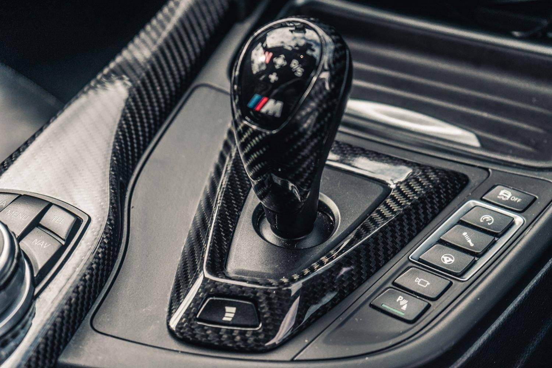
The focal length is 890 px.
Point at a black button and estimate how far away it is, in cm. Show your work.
Pixel: (229, 312)
Edges: (200, 310), (258, 317)
Size in the image = sqrt((258 - 200)**2 + (317 - 310)**2) = 58 px
True size ~ 2.8 cm
Distance from the camera = focal length * true size / size in the image = 890 * 2.8 / 58 = 43.0 cm
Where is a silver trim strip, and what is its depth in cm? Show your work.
Pixel: (410, 121)
Edges: (347, 103), (478, 140)
Size in the image = sqrt((478 - 347)**2 + (140 - 103)**2) = 136 px
True size ~ 8.6 cm
Distance from the camera = focal length * true size / size in the image = 890 * 8.6 / 136 = 56.3 cm
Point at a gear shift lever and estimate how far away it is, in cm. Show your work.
Pixel: (289, 115)
Edges: (281, 235), (296, 17)
Size in the image = sqrt((296 - 281)**2 + (235 - 17)**2) = 219 px
True size ~ 9.7 cm
Distance from the camera = focal length * true size / size in the image = 890 * 9.7 / 219 = 39.4 cm
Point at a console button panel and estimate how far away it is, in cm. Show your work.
Pixel: (469, 220)
Edges: (418, 263), (514, 213)
Size in the image = sqrt((514 - 418)**2 + (263 - 213)**2) = 108 px
True size ~ 5.4 cm
Distance from the camera = focal length * true size / size in the image = 890 * 5.4 / 108 = 44.5 cm
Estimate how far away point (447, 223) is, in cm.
45.4
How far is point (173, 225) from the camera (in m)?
0.477
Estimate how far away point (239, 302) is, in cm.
42.2
